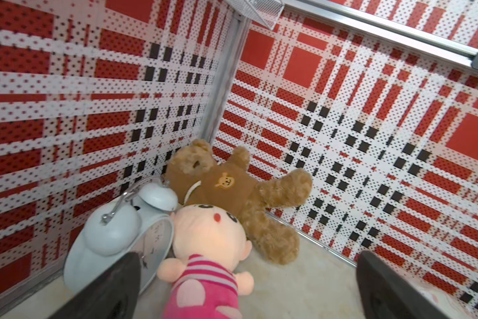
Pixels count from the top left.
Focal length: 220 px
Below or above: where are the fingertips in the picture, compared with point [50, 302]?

Above

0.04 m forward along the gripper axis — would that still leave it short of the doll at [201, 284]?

Yes

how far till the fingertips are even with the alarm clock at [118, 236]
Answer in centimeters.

8.9

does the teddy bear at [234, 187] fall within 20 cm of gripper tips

No

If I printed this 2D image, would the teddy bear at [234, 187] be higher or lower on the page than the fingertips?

Higher

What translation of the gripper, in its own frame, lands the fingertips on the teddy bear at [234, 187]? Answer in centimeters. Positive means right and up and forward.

(-2.4, -19.7, 29.2)

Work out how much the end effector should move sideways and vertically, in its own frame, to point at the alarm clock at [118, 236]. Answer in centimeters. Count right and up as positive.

(-12.3, -8.9)

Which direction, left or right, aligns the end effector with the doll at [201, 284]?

left

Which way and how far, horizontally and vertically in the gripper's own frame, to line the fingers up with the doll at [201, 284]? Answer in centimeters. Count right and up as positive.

(-5.2, -16.6)

